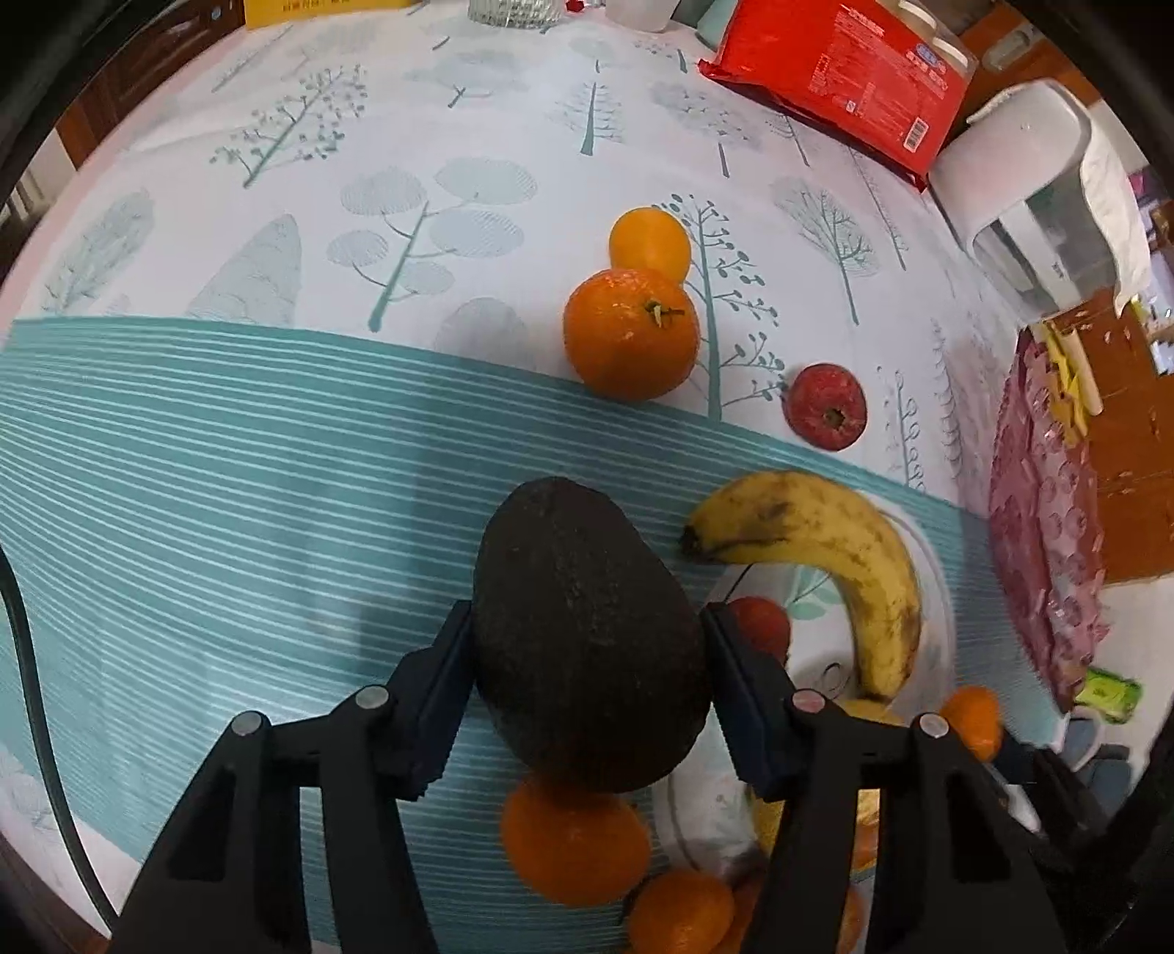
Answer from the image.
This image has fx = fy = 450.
<question>Any idea how wide the dark avocado is?
[A] 3.4 cm
[B] 4.9 cm</question>
<answer>[B] 4.9 cm</answer>
<question>Range to the dark avocado?
[A] 16.7 cm
[B] 8.0 cm</question>
<answer>[B] 8.0 cm</answer>
<question>How far is the tangerine located at 629,326 from the dark avocado located at 593,680?
[A] 9.3 cm
[B] 2.1 cm
[C] 19.4 cm
[D] 4.5 cm</question>
<answer>[A] 9.3 cm</answer>
<question>What's the camera depth reading for the tangerine located at 629,326?
[A] 12.1 cm
[B] 17.0 cm</question>
<answer>[A] 12.1 cm</answer>
